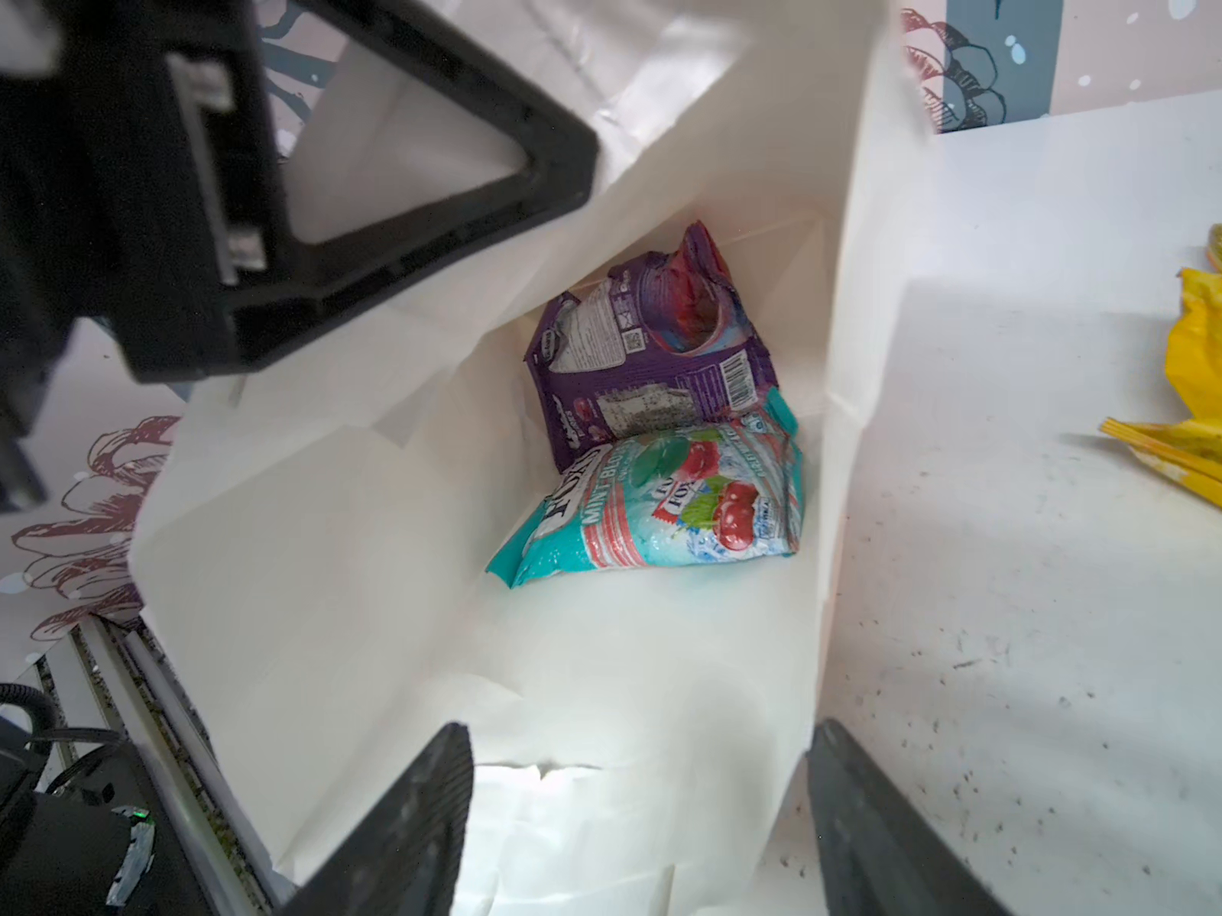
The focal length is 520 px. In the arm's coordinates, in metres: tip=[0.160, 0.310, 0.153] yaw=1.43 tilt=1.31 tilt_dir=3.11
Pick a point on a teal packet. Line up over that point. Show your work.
Teal packet: pixel (665, 501)
Where the gripper would land: (783, 889)
Gap right in the image ~ -0.019 m
Gap up in the image ~ 0.135 m
Image right, in the arm's axes = (cos(yaw), sin(yaw)) = (cos(1.43), sin(1.43)) = (0.140, 0.990)
Image up, in the arm's axes = (-sin(yaw), cos(yaw)) = (-0.990, 0.140)
Move = gap right * image right + gap up * image up = -0.019 * (0.140, 0.990) + 0.135 * (-0.990, 0.140) = (-0.136, 0.000) m
Goal = tip + move = (0.160, 0.310) + (-0.136, 0.000) = (0.024, 0.310) m
Distance to move = sqrt((-0.136)**2 + 0.000**2) = 0.136 m
Lined up already (within 0.02 m)? 0.136 >= 0.02, so no
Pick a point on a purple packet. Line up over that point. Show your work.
Purple packet: pixel (648, 350)
Where the gripper would land: (783, 889)
Gap right in the image ~ -0.014 m
Gap up in the image ~ 0.207 m
Image right, in the arm's axes = (cos(yaw), sin(yaw)) = (cos(1.43), sin(1.43)) = (0.140, 0.990)
Image up, in the arm's axes = (-sin(yaw), cos(yaw)) = (-0.990, 0.140)
Move = gap right * image right + gap up * image up = -0.014 * (0.140, 0.990) + 0.207 * (-0.990, 0.140) = (-0.207, 0.015) m
Goal = tip + move = (0.160, 0.310) + (-0.207, 0.015) = (-0.047, 0.325) m
Distance to move = sqrt((-0.207)**2 + 0.015**2) = 0.208 m
Lined up already (within 0.02 m)? 0.208 >= 0.02, so no
